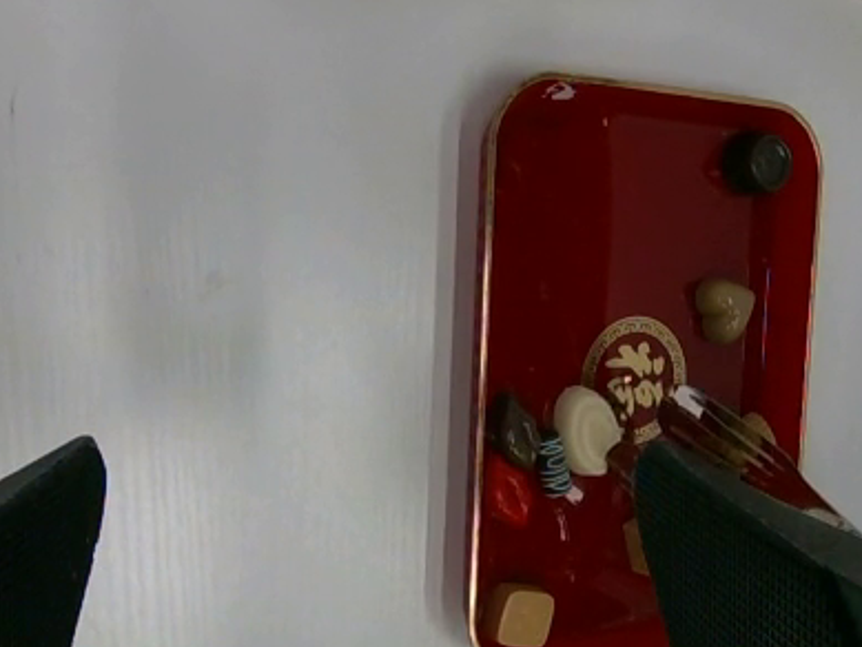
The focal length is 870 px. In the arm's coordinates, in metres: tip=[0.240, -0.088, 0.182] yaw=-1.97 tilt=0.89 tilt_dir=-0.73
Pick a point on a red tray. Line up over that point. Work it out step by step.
Red tray: at (610, 213)
Where the gripper would land: (193, 385)
Gap right in the image ≈ 0.171 m
Gap up in the image ≈ 0.067 m
Image right, in the arm's axes = (cos(yaw), sin(yaw)) = (cos(-1.97), sin(-1.97)) = (-0.389, -0.921)
Image up, in the arm's axes = (-sin(yaw), cos(yaw)) = (0.921, -0.389)
Move = gap right × image right + gap up × image up = 0.171 × (-0.389, -0.921) + 0.067 × (0.921, -0.389) = (-0.005, -0.184) m
Goal = tip + move = (0.240, -0.088) + (-0.005, -0.184) = (0.235, -0.272) m
Distance to move = √((-0.005)² + (-0.184)²) = 0.184 m
Lined up before the move (within 0.02 m)? 0.184 ≥ 0.02, so no
